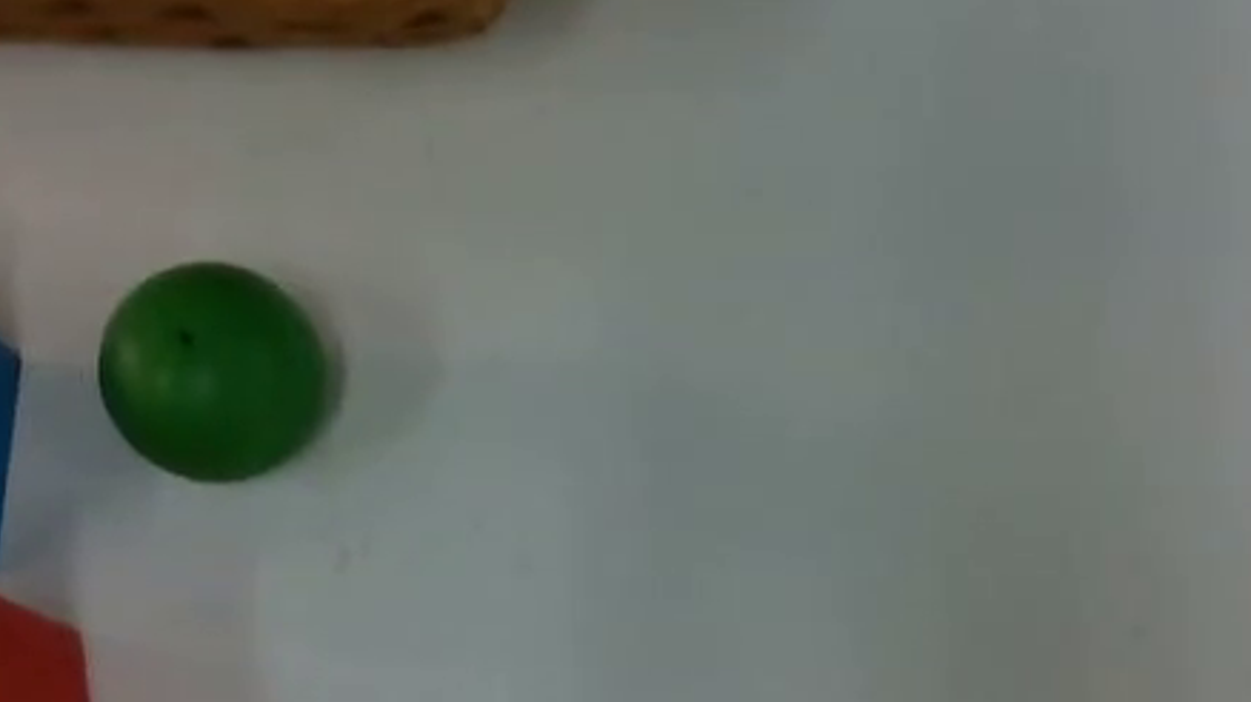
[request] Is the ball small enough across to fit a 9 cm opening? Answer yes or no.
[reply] yes
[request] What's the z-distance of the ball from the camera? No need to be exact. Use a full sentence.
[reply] The distance from the camera to the ball comes out to 34 cm.
